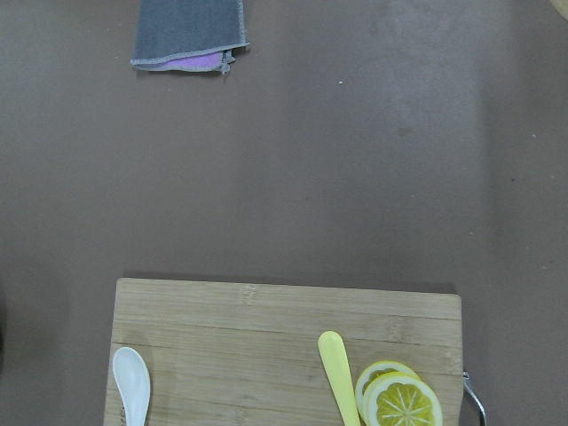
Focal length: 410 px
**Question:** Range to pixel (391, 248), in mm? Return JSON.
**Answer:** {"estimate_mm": 377}

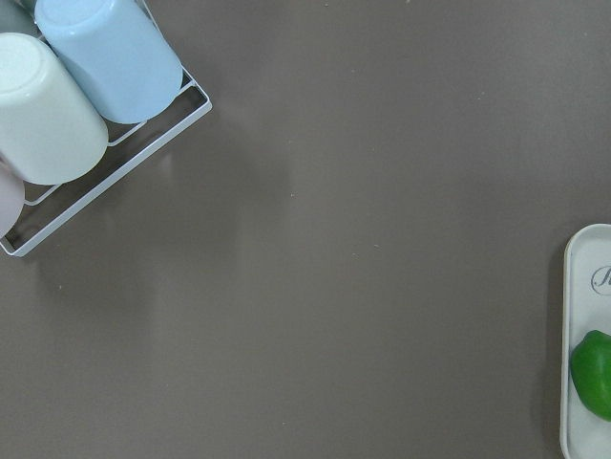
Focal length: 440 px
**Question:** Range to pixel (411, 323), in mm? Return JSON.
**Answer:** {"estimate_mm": 395}

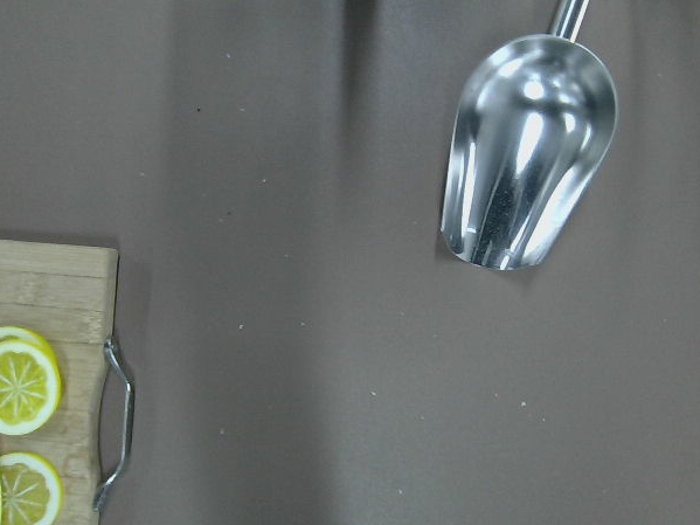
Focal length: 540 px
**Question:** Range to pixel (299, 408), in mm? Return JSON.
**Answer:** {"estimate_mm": 374}

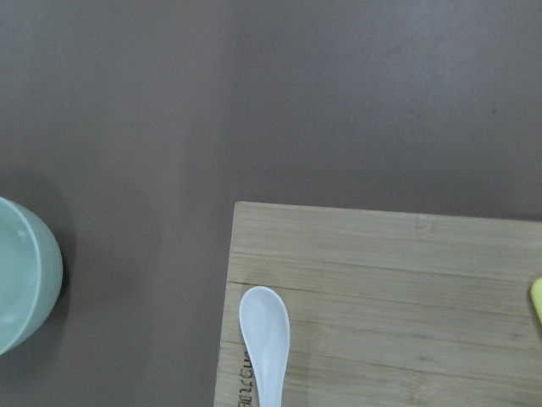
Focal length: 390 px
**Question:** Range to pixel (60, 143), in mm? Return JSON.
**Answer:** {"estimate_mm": 370}

